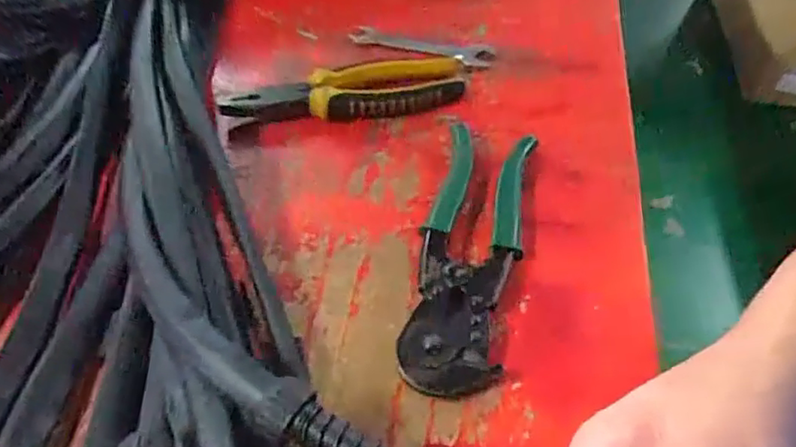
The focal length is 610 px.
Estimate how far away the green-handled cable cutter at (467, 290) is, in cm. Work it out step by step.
Edge pixels: (468, 127), (423, 394)
Physical size across the view ≈ 18.4 cm
Size in the image = √((468 - 423)² + (394 - 127)²) = 271 px
Distance = focal length · physical size / size in the image = 610 · 18.4 / 271 = 41.4 cm
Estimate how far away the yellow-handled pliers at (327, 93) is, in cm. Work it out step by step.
Edge pixels: (217, 106), (467, 81)
Physical size across the view ≈ 21.3 cm
Size in the image = √((467 - 217)² + (106 - 81)²) = 251 px
Distance = focal length · physical size / size in the image = 610 · 21.3 / 251 = 51.8 cm
